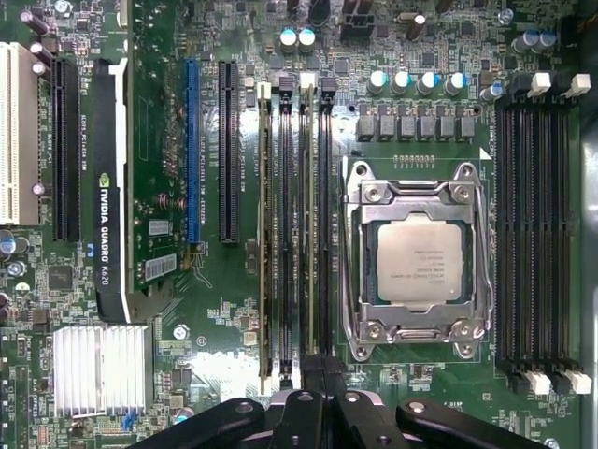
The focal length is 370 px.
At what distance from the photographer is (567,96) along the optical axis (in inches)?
7.23

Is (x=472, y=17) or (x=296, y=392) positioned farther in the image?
(x=472, y=17)

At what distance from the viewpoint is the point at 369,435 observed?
9.0cm

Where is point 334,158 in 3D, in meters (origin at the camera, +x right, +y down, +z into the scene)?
(0.019, -0.037, 0.192)

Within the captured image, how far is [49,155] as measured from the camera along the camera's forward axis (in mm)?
187

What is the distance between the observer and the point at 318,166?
0.191 meters

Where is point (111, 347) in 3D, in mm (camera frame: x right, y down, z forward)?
(-91, 57, 179)

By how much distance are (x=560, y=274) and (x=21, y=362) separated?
28.2cm

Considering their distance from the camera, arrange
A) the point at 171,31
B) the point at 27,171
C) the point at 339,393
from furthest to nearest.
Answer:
1. the point at 27,171
2. the point at 171,31
3. the point at 339,393

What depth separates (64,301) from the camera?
18.7 centimetres

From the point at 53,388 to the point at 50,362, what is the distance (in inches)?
0.53

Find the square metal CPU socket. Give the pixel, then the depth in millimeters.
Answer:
(416,262), 186 millimeters

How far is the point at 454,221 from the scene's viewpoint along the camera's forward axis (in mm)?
189

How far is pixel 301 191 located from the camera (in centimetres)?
19.0

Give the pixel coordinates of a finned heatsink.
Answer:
(102, 369)

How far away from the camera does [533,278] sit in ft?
0.639

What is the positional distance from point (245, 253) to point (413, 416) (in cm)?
11.4

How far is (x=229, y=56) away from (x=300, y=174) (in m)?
0.071

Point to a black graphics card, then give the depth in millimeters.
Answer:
(111,235), 120 millimeters

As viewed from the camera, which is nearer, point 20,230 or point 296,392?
point 296,392
